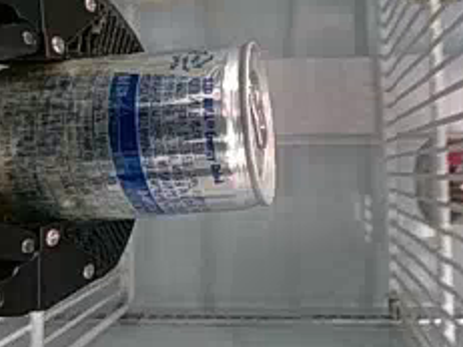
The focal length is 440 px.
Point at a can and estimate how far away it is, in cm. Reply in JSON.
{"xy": [127, 135], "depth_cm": 12.2}
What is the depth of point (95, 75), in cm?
13.2
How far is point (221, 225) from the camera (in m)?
0.485
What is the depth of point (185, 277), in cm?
48.3
